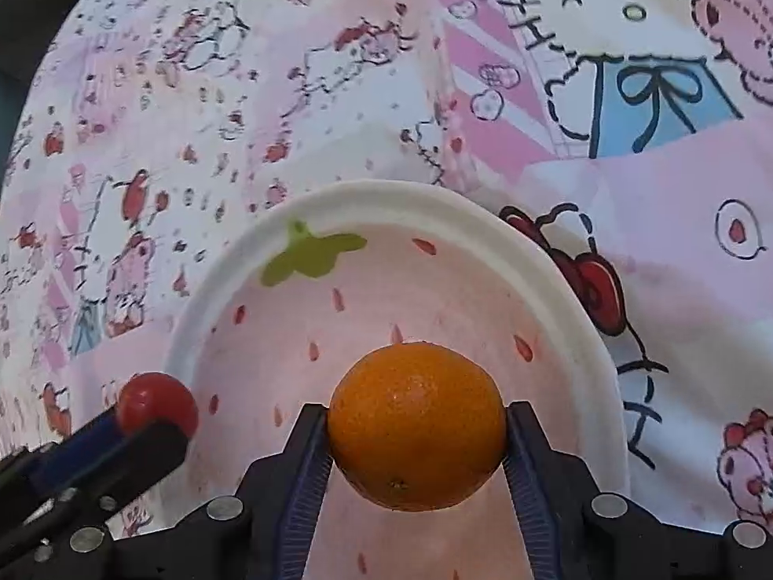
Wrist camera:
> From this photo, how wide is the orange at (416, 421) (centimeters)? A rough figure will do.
approx. 4 cm
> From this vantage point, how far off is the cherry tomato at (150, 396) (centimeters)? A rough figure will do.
approx. 15 cm
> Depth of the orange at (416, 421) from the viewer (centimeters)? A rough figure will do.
approx. 10 cm
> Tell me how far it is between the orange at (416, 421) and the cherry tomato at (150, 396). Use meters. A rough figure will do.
approx. 0.11 m
